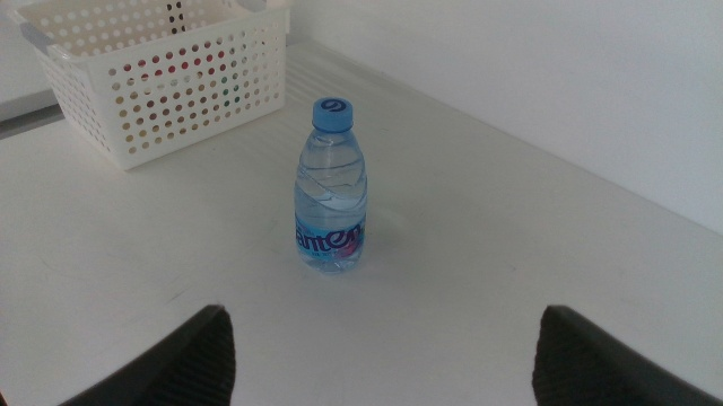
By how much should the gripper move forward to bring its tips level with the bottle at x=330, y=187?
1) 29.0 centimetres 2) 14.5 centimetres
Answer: 1
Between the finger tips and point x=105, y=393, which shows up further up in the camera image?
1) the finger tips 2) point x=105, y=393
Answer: 1
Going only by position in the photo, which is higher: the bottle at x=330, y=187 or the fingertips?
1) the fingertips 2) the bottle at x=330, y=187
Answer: 2
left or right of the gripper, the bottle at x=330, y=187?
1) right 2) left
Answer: 2
